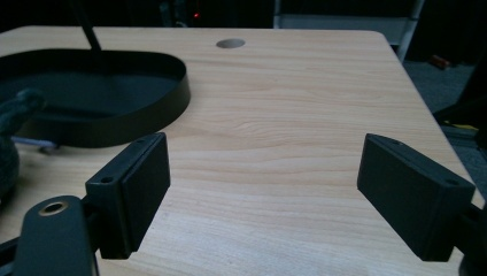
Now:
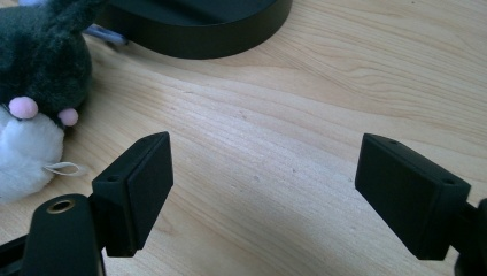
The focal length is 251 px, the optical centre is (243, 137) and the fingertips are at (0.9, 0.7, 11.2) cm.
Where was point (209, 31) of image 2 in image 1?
[121, 119]
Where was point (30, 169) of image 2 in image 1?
out of view
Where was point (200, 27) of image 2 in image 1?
[112, 117]
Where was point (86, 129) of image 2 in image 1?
[7, 218]
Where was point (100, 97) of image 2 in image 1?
[27, 190]
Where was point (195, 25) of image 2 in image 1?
[109, 117]
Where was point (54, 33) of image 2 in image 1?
out of view
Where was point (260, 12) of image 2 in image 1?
[163, 97]
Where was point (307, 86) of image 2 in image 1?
[205, 143]
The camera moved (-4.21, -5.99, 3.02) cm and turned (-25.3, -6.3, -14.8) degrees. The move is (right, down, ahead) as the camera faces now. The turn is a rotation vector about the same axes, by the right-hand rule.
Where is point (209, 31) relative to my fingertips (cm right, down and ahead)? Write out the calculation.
Same point in image 1: (121, 119)
Lens distortion: small
Without the rotation = (121, 119) rotated by (25.3, 6.3, 14.8) degrees = (161, -32)
Shift in y = -32 - 31 = -63 px
Pixels from centre = -32 - 137 = -169 px
Depth = (focal length * move down - pixels from centre * move ahead) / shift = (251 * (-5.99) - (-169) * 3.02) / (-63) = (-1503.49 - (-510.38)) / (-63) = -993.11 / (-63) = 15.8 cm
Right of the camera = (x - centre x) * depth / focal length = (209 - 243) * 15.8 / 251 = -2.1 cm
Down from the camera = (y - centre y) * depth / focal length = (31 - 137) * 15.8 / 251 = -6.7 cm
Offset = (right, down, depth) - fingertips = (-2.1, -6.7, 15.8) - (0.9, 0.7, 11.2) = (-3.0, -7.4, 4.6) cm
Between the fingers? no
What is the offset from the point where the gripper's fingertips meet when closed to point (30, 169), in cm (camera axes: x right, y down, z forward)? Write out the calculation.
Same point in image 1: out of view, so can't triangulate
Depth by eye: about 11.8 cm
Right of the camera = (x - centre x) * depth / focal length = (30 - 243) * 11.8 / 251 = -10.0 cm
Down from the camera = (y - centre y) * depth / focal length = (169 - 137) * 11.8 / 251 = 1.5 cm
Offset = (right, down, depth) - fingertips = (-10.0, 1.5, 11.8) - (0.9, 0.7, 11.2) = (-10.9, 0.8, 0.6) cm
Between the fingers? no
